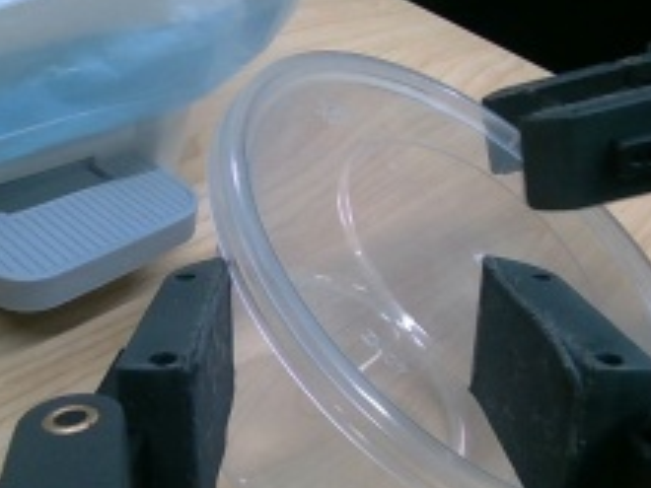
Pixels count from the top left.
Q1. What's the range from the camera to the surface at 525,406? I need it in m.
A1. 0.09

Q2. What's the range from the camera to the surface at 356,131? I need it in m.
A2. 0.18

Q3. What's the range from the camera to the surface at 397,96? I need it in m.
A3. 0.18

Q4. What's the range from the camera to the surface at 353,181? I need it in m.
A4. 0.18

